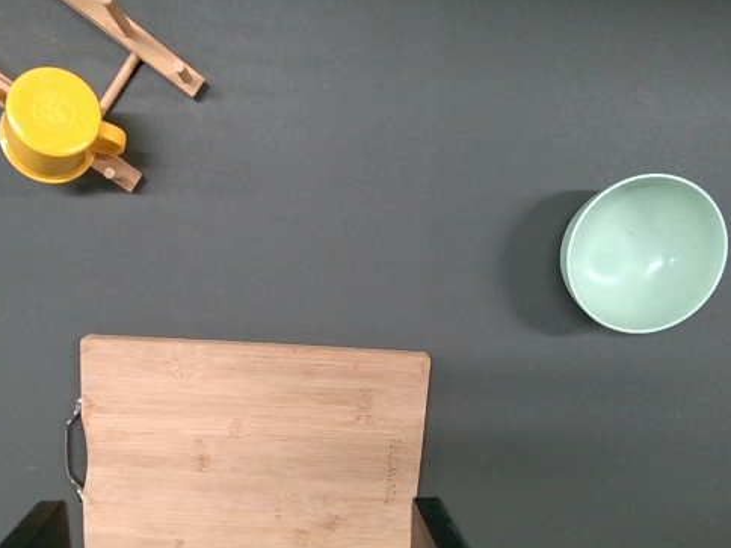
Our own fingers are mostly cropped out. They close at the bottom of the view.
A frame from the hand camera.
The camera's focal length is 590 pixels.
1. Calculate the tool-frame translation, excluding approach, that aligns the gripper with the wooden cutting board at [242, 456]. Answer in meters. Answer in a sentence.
The in-plane displacement from the gripper axis to the wooden cutting board at [242, 456] amounts to 0.026 m left and 0.109 m down.
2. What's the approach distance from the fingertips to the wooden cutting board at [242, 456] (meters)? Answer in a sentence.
Along where the gripper points, the separation between its tips and the wooden cutting board at [242, 456] is 0.396 m.
